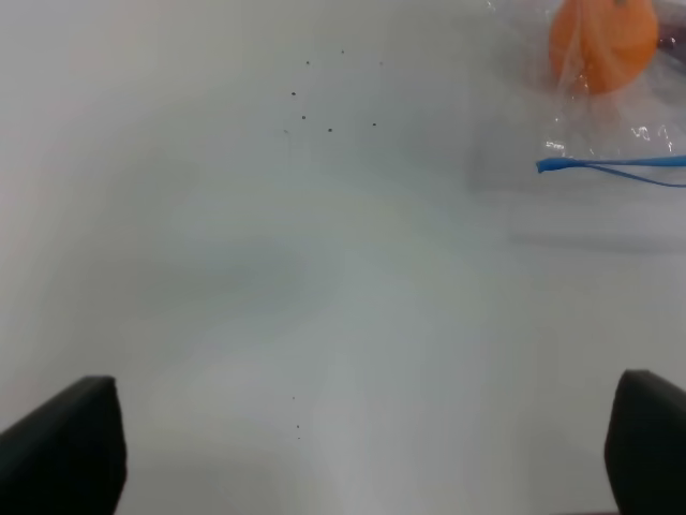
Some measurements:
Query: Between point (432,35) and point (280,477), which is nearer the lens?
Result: Point (280,477)
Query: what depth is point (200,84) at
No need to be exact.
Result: 471mm
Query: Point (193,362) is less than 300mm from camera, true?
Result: Nope
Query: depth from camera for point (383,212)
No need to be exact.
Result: 437mm
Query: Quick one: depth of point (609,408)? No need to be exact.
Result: 104mm
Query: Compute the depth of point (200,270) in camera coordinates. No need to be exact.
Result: 414mm
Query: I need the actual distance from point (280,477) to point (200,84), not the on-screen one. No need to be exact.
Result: 278mm
